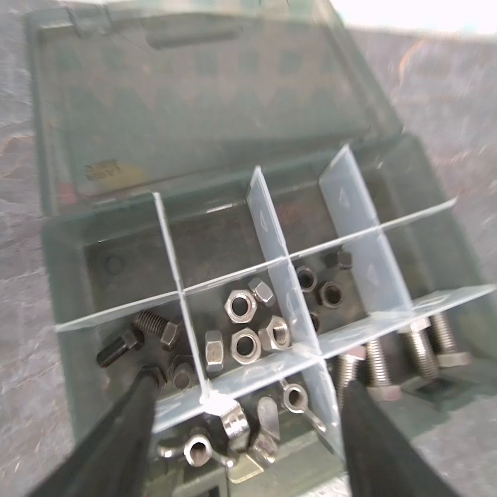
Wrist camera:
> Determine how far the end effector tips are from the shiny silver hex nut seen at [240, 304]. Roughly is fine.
13 centimeters
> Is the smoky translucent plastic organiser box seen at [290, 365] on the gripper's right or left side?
Right
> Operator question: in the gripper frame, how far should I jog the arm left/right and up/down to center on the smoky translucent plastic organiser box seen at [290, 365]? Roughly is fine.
3 centimeters to the right and 6 centimeters down
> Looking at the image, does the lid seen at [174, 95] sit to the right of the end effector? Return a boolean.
False
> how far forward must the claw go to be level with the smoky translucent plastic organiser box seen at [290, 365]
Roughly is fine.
6 centimeters
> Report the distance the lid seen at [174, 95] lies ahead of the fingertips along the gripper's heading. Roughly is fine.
23 centimeters
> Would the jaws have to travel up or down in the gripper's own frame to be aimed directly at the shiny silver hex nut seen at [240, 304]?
Down
